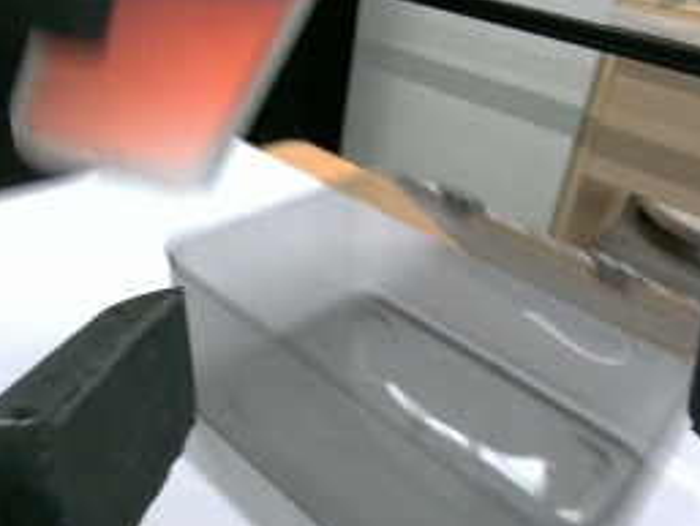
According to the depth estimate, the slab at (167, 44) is 0.205 metres from the camera.
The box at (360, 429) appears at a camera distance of 0.220 metres.
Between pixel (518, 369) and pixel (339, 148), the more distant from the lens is pixel (339, 148).
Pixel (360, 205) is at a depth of 0.397 metres.
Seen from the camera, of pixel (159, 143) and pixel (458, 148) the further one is pixel (458, 148).
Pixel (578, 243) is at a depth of 1.709 metres.
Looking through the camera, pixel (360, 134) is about 1.863 metres away.
